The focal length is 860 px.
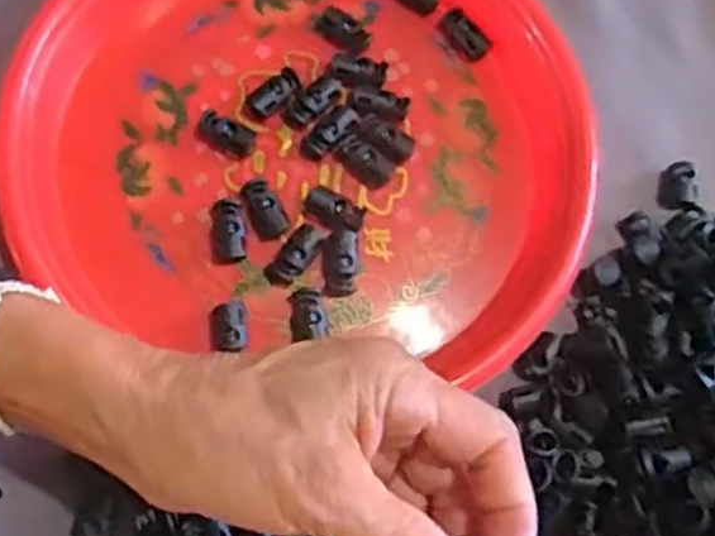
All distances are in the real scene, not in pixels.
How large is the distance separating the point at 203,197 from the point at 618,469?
0.679ft

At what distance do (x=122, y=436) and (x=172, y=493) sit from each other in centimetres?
2.2

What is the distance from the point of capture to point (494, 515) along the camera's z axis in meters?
0.257

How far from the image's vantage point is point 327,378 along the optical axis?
245 mm

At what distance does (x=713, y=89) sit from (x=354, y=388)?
283 millimetres

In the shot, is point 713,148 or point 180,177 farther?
point 713,148

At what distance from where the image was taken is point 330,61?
40.7 centimetres

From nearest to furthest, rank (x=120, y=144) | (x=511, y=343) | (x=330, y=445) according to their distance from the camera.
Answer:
(x=330, y=445) < (x=511, y=343) < (x=120, y=144)

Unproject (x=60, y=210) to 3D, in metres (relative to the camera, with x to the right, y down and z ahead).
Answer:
(-0.133, -0.026, 0.374)

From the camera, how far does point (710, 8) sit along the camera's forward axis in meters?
0.444

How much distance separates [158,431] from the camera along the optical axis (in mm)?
239

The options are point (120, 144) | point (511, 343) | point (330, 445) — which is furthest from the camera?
point (120, 144)

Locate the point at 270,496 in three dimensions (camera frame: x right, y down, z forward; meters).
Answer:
(-0.024, 0.061, 0.233)

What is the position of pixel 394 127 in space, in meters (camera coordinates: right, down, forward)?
(0.016, -0.065, 0.396)

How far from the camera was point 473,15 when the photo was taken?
0.424 m

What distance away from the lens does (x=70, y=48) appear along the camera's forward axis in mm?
386

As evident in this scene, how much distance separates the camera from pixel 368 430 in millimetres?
249

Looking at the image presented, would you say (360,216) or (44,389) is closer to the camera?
(44,389)

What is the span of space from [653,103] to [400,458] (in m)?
0.243

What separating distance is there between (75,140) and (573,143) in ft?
0.742

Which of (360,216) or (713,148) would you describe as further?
(713,148)

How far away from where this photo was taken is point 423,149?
40.5 cm

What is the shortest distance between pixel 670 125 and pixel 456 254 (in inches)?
5.03
